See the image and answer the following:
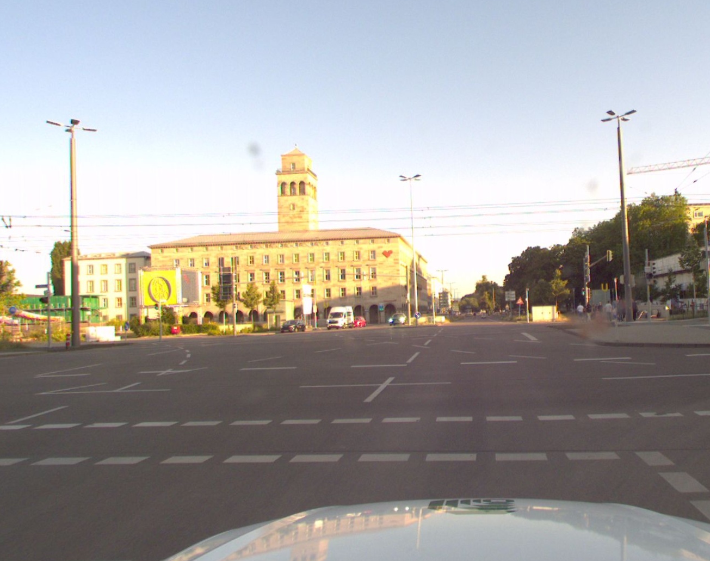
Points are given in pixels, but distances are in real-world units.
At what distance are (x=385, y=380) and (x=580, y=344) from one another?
8.79 metres

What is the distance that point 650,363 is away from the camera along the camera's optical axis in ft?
35.9

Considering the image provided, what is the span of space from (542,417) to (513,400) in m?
1.30

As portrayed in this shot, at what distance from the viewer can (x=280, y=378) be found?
40.8 ft

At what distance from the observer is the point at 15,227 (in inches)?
1327

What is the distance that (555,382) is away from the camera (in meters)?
9.24

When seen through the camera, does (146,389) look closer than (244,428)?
No

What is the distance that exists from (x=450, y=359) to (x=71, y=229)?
3240cm

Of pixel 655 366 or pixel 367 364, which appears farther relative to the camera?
pixel 367 364

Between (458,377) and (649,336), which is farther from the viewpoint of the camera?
(649,336)

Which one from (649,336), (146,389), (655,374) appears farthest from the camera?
(649,336)

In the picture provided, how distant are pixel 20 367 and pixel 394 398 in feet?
56.6

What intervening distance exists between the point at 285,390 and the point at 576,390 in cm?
541

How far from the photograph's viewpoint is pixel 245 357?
1892 cm

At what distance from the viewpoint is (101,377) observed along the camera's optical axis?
15362 mm

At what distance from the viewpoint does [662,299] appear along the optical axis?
63037mm

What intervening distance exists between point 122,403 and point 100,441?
3.12m

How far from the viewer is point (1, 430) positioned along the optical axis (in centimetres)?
849

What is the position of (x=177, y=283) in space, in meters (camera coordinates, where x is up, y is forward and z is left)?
(-0.54, 72.97, 21.33)

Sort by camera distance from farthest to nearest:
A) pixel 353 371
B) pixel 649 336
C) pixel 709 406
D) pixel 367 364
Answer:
pixel 649 336 → pixel 367 364 → pixel 353 371 → pixel 709 406

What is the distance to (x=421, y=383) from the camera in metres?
10.1

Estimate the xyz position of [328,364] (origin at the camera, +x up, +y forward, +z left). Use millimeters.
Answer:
(-2318, 15146, 592)

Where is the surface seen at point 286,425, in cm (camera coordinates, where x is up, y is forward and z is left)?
(-192, 732, 84)
